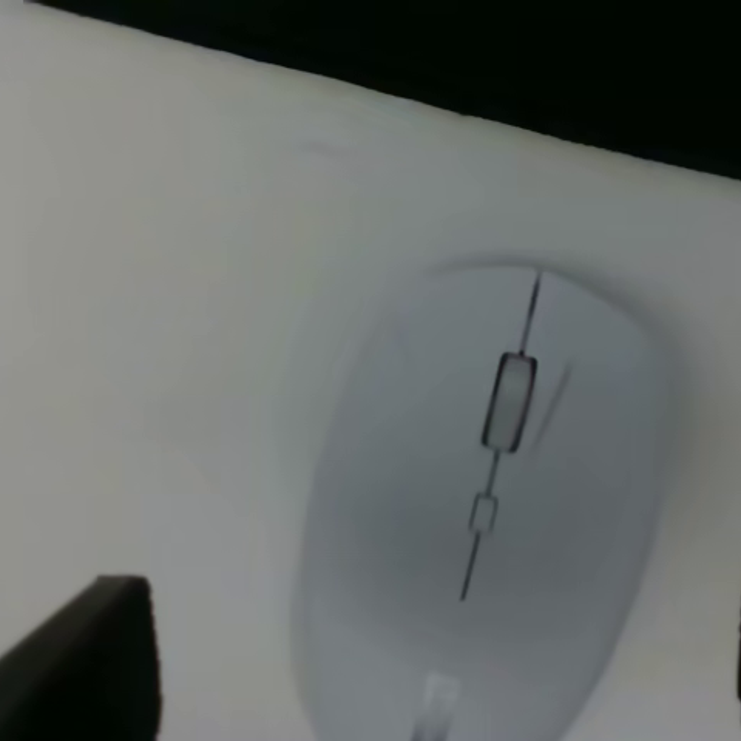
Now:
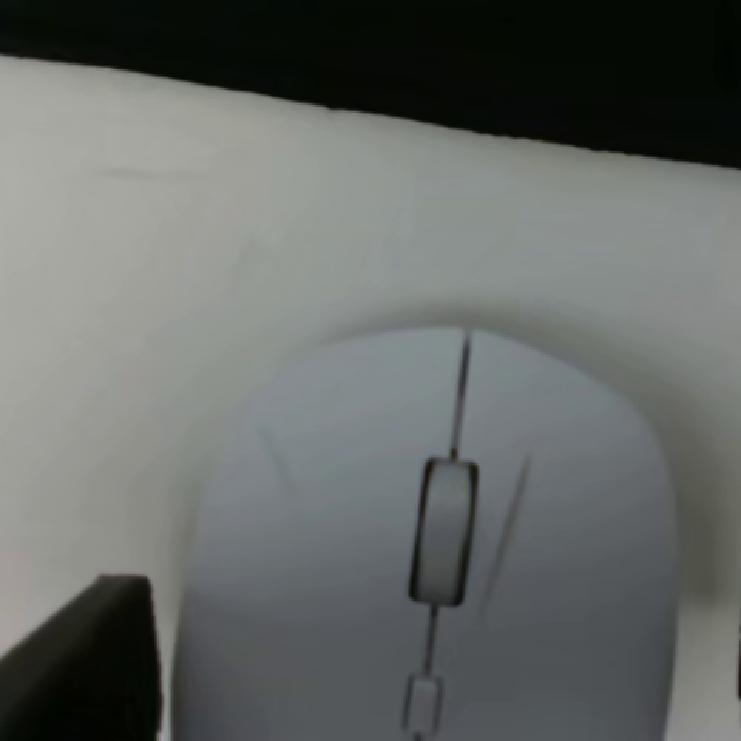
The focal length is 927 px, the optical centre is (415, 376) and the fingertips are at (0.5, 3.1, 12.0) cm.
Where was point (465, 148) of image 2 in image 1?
[550, 149]
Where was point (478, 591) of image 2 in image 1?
[528, 445]
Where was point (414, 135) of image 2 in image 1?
[517, 137]
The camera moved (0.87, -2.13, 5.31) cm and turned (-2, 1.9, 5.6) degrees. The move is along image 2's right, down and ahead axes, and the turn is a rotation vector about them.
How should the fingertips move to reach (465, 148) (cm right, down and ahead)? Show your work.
Match in image 1: (550, 149)
Lens distortion: small
Corrected for the turn = (550, 149) rotated by (2, -1.9, -5.6) degrees = (495, 105)
Parallax in y = 105 - 148 = -43 px
Pixels from centre = 105 - 376 = -271 px
Depth = (focal length * move down - pixels from centre * move ahead) / parallax = (927 * (-2.13) - (-271) * 5.31) / (-43) = (-1974.51 - (-1439.01)) / (-43) = -535.5 / (-43) = 12.5 cm
Right of the camera = (x - centre x) * depth / focal length = (465 - 415) * 12.5 / 927 = 0.7 cm
Down from the camera = (y - centre y) * depth / focal length = (148 - 376) * 12.5 / 927 = -3.1 cm
From the fingertips = (right, down, depth) - fingertips = (0.7, -3.1, 12.5) - (0.5, 3.1, 12.0) = (0.2, -6.2, 0.5) cm
Would closing now pinch that exact spot? no
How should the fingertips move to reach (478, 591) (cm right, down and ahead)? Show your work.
Match in image 1: (528, 445)
Lens distortion: small
Corrected for the turn = (528, 445) rotated by (2, -1.9, -5.6) degrees = (501, 403)
Parallax in y = 403 - 591 = -188 px
Pixels from centre = 403 - 376 = 27 px
Depth = (focal length * move down - pixels from centre * move ahead) / parallax = (927 * (-2.13) - 27 * 5.31) / (-188) = (-1974.51 - 143.37) / (-188) = -2117.88 / (-188) = 11.3 cm
Right of the camera = (x - centre x) * depth / focal length = (478 - 415) * 11.3 / 927 = 0.8 cm
Down from the camera = (y - centre y) * depth / focal length = (591 - 376) * 11.3 / 927 = 2.6 cm
From the fingertips = (right, down, depth) - fingertips = (0.8, 2.6, 11.3) - (0.5, 3.1, 12.0) = (0.3, -0.5, -0.7) cm
Would closing now pinch that exact spot? yes
